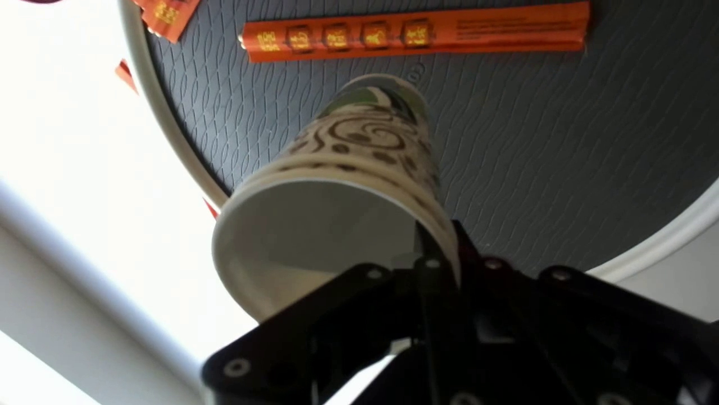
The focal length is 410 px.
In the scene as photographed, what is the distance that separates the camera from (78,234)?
541 millimetres

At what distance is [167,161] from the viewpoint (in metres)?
0.406

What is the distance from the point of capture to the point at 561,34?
24.3 centimetres

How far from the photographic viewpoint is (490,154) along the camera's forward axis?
304 mm

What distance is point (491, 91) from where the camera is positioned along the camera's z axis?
0.278m

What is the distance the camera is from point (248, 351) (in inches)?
3.51

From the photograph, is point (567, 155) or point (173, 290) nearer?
point (567, 155)

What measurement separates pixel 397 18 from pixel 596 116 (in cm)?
14.4

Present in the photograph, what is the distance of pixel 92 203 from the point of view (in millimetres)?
493

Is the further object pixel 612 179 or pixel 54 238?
pixel 54 238

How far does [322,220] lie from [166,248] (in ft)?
1.255

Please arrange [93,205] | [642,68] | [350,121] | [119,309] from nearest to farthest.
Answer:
[350,121], [642,68], [93,205], [119,309]

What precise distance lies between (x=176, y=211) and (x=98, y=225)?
139mm

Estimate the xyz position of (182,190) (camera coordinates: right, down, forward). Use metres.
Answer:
(-0.189, -0.014, 0.434)

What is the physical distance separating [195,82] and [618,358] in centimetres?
33.2

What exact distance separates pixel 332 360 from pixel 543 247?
11.05 inches

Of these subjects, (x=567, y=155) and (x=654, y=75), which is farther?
(x=567, y=155)

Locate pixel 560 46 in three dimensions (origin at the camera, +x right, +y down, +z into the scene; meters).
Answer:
(0.118, -0.094, 0.246)

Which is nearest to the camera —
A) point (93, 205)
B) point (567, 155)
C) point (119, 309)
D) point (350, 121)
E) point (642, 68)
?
point (350, 121)

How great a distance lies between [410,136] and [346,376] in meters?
0.094

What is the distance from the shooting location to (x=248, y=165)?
0.369m

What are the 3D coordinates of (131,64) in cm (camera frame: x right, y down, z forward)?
(-18.3, -11.0, 32.7)

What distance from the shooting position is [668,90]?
0.820 ft
